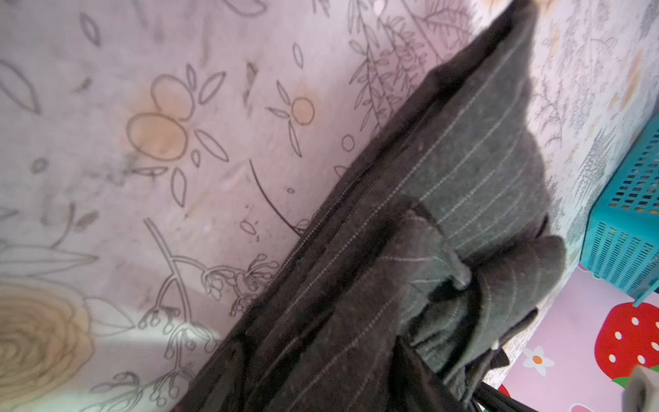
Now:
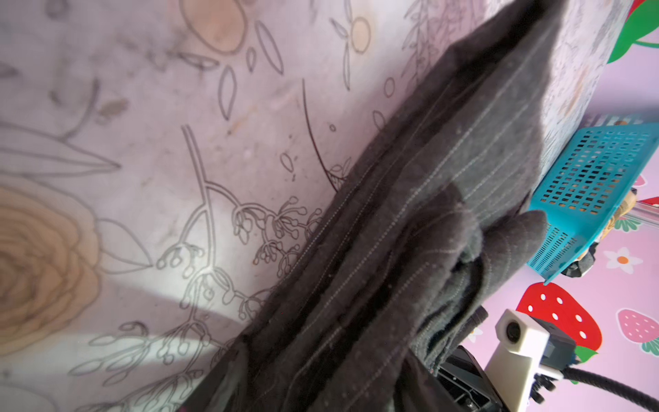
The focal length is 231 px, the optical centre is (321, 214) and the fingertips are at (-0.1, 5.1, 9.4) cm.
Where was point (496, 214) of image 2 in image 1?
[496, 241]
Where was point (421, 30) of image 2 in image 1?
[373, 87]
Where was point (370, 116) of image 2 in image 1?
[332, 171]
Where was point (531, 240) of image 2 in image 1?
[544, 268]
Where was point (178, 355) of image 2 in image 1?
[170, 398]
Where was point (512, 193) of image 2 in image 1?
[507, 217]
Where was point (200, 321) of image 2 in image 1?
[186, 368]
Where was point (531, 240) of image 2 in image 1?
[545, 268]
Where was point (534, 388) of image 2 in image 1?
out of view
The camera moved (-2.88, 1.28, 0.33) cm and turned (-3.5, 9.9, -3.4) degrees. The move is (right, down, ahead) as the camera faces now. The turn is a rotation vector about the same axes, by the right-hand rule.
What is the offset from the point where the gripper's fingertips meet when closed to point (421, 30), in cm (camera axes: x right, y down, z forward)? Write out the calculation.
In image 1: (373, 87)
Lens distortion: small
Corrected for the turn = (373, 87) rotated by (3.5, -9.9, 3.4) degrees = (341, 74)
Shift in x = 341 - 421 = -80 px
Pixels from centre = 341 - 321 = 20 px
Depth = (focal length * move right - pixels from centre * move ahead) / shift = (231 * (-2.88) - 20 * 0.33) / (-80) = (-665.28 - 6.6) / (-80) = -671.88 / (-80) = 8.4 cm
Right of the camera ~ 3.7 cm
Down from the camera ~ -6.3 cm
Offset = (right, down, depth) - fingertips = (3.7, -6.3, 8.4) - (-0.1, 5.1, 9.4) = (3.8, -11.4, -1.0) cm
Between the fingers? no
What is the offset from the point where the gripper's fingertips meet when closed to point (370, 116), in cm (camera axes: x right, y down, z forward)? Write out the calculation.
In image 1: (332, 171)
Lens distortion: small
Corrected for the turn = (332, 171) rotated by (3.5, -9.9, 3.4) degrees = (295, 155)
Shift in x = 295 - 370 = -75 px
Pixels from centre = 295 - 321 = -26 px
Depth = (focal length * move right - pixels from centre * move ahead) / shift = (231 * (-2.88) - (-26) * 0.33) / (-75) = (-665.28 - (-8.58)) / (-75) = -656.7 / (-75) = 8.8 cm
Right of the camera ~ 1.9 cm
Down from the camera ~ -3.5 cm
Offset = (right, down, depth) - fingertips = (1.9, -3.5, 8.8) - (-0.1, 5.1, 9.4) = (2.0, -8.6, -0.6) cm
Between the fingers? no
